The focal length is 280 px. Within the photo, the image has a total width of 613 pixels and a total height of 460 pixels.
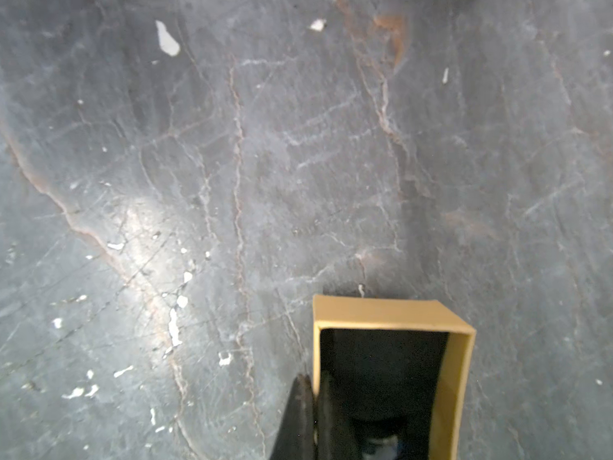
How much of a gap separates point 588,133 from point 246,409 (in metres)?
0.18

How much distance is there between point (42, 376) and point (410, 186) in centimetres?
15.7

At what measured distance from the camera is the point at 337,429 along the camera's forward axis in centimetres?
6.7

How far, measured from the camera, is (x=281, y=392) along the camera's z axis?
4.50 inches

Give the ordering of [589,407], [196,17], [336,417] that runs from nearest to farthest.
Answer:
[336,417] < [196,17] < [589,407]

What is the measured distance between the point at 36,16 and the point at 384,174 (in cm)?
13.2

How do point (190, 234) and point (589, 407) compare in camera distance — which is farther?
point (589, 407)

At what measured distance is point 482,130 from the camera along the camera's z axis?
111mm

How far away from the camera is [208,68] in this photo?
0.10 m

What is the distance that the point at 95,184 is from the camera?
0.10 meters

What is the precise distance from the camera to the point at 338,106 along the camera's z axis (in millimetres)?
106

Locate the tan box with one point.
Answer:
[381, 312]

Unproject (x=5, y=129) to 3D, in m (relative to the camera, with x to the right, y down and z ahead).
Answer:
(-0.104, -0.032, 0.098)

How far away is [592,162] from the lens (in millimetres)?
115

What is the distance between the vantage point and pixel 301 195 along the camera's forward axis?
0.11 meters

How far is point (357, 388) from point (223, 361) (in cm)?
5.4

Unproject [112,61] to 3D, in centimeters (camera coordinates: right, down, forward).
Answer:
(-6.8, -5.5, 9.9)

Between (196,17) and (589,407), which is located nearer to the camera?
(196,17)
